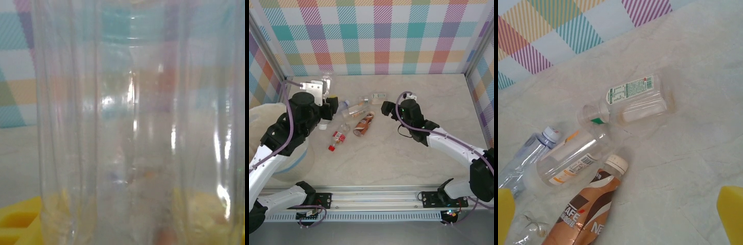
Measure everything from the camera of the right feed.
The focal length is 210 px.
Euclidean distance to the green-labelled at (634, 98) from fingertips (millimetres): 212
